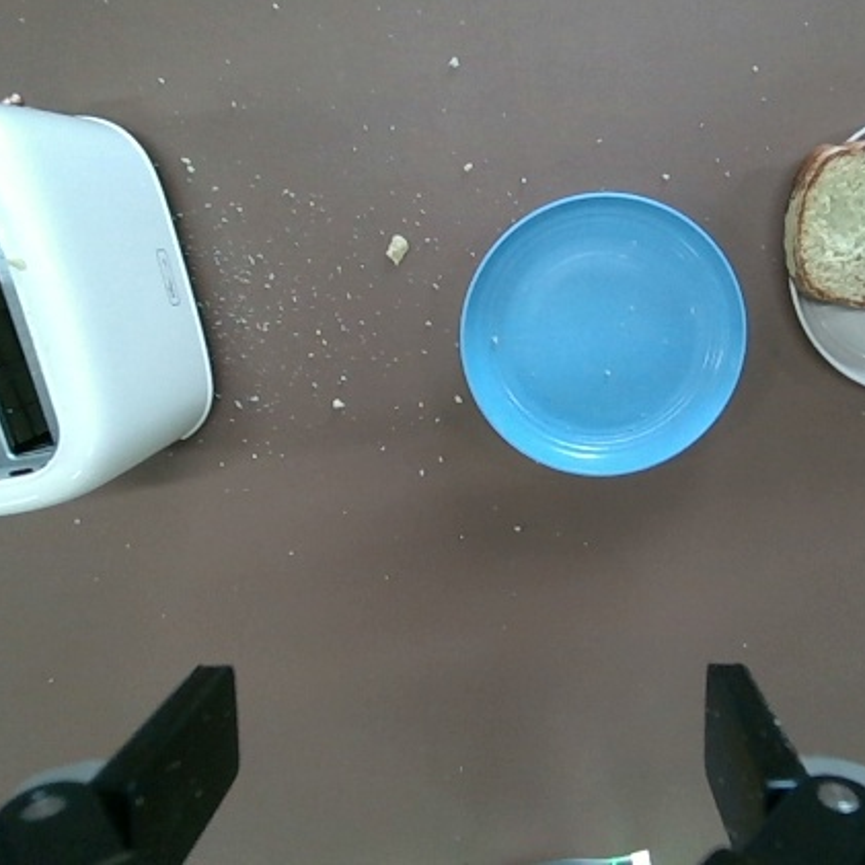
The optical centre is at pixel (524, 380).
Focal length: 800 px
Prompt: What is the position of the toaster relative to the gripper's fingertip point, as x, y, z in millimeters with camera axes x forward, y left, z up?
Response: (239, 243, 146)

